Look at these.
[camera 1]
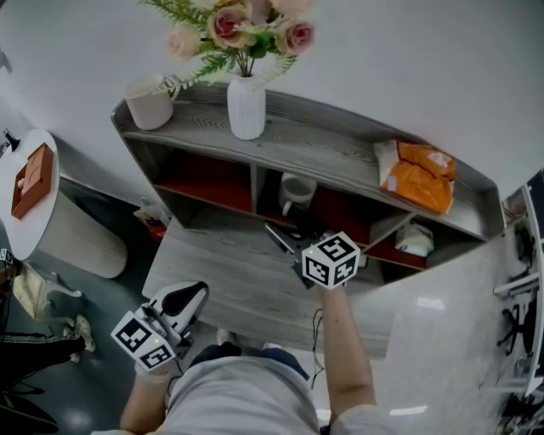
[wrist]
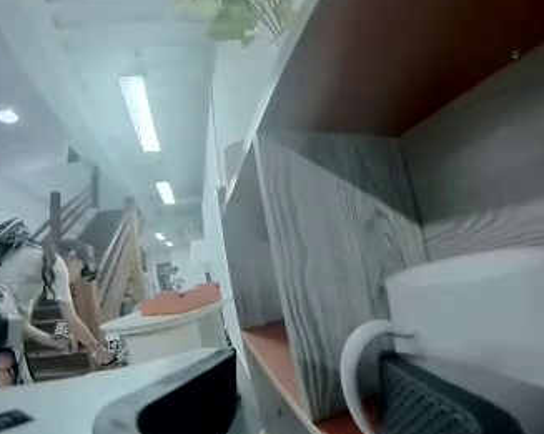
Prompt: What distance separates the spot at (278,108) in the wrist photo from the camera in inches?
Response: About 6.0 inches.

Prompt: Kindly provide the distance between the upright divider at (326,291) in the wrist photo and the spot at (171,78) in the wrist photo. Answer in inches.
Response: About 112.4 inches.

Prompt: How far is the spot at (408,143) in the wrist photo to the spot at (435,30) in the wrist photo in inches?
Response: About 5.1 inches.

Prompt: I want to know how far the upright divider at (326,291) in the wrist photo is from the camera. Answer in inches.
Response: About 6.5 inches.

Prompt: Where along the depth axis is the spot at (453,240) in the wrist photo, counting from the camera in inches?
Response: About 6.8 inches.

